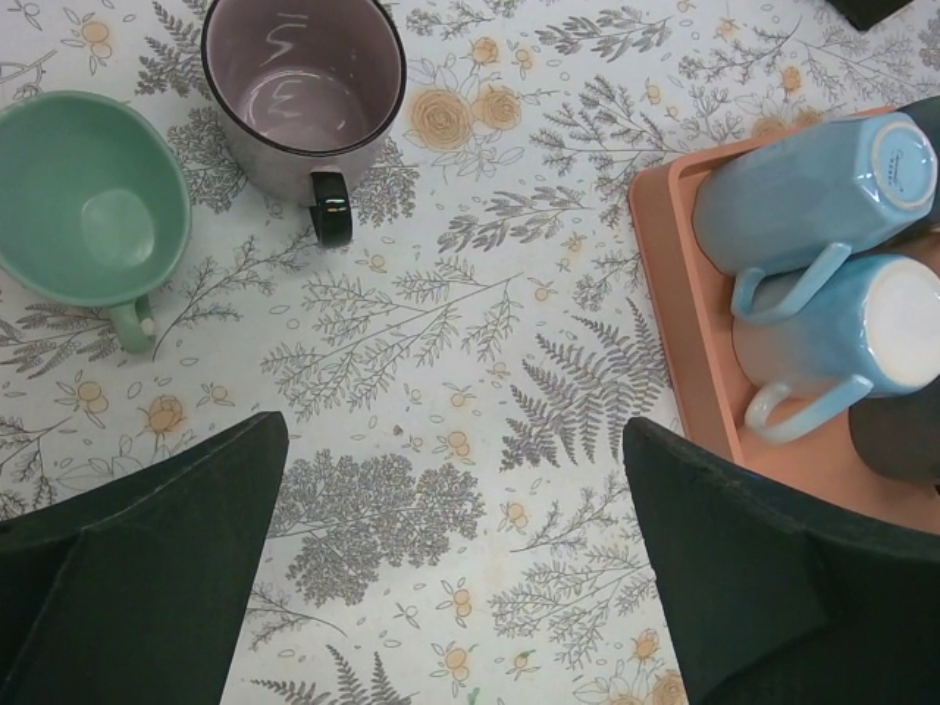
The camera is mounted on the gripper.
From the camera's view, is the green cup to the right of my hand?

No

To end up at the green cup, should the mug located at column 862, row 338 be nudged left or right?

Left

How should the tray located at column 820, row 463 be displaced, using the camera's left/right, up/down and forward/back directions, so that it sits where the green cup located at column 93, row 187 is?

0.452 m left, 0.165 m up and 0.120 m back

